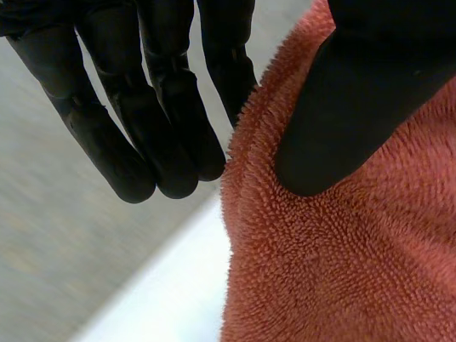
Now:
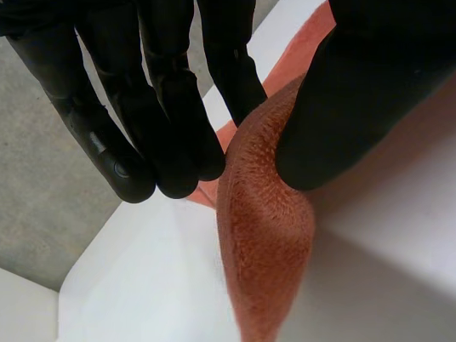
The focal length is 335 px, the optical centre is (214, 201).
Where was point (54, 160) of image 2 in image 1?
[1, 280]
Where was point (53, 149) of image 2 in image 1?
[2, 266]
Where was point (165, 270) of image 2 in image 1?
out of view
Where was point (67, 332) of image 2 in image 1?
out of view
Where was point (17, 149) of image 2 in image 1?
out of view
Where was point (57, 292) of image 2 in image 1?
out of view
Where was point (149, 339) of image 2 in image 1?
out of view
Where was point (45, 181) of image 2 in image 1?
out of view
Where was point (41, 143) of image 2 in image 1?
out of view
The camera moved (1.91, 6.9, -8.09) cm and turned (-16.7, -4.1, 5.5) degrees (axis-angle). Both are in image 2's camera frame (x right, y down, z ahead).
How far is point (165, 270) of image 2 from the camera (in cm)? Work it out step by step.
Match in image 1: out of view, so can't triangulate
Depth by eye ≈ 40.5 cm
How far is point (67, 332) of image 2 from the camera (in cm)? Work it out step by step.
Match in image 1: out of view, so can't triangulate
Depth by eye ≈ 51.1 cm
